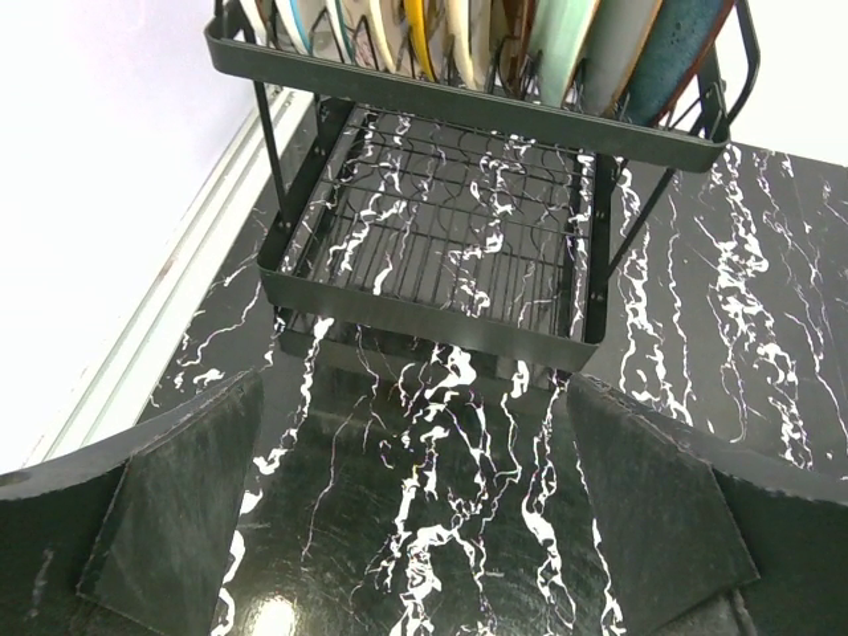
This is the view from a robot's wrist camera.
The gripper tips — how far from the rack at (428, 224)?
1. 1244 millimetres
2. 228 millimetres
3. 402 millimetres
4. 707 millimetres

3

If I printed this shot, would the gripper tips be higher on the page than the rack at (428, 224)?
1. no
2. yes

1

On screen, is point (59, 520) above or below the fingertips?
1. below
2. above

1

